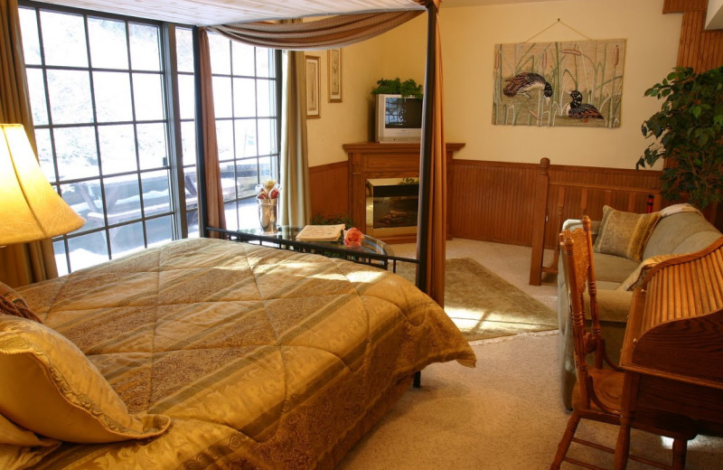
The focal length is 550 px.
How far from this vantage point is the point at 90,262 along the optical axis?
360 centimetres

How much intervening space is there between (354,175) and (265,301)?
3.93 meters

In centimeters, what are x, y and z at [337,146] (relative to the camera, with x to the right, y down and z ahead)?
(-26, -97, 599)

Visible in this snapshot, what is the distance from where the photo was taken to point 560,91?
587 centimetres

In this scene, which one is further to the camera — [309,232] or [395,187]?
[395,187]

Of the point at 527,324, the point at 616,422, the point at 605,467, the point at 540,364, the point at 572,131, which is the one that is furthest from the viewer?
the point at 572,131

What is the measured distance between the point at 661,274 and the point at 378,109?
15.2ft

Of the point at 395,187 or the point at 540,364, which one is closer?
the point at 540,364

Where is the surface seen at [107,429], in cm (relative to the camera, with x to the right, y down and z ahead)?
(-65, 50, 140)

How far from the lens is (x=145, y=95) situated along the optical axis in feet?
12.7

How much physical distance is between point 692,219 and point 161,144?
371 centimetres

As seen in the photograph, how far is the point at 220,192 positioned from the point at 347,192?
231 centimetres

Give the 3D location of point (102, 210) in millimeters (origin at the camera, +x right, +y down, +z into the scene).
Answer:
(-1723, -165, 3633)

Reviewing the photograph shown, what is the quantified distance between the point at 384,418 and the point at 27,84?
99.5 inches

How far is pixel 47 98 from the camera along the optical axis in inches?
126

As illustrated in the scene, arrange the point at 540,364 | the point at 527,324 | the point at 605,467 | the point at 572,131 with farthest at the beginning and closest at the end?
the point at 572,131, the point at 527,324, the point at 540,364, the point at 605,467

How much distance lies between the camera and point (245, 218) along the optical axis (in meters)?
4.98

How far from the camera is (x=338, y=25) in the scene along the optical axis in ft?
10.4

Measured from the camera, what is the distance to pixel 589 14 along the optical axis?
5.62 m

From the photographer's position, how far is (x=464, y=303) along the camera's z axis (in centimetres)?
450

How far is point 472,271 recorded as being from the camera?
536 cm

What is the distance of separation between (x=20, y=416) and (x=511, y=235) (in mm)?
5756

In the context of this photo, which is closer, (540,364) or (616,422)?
(616,422)
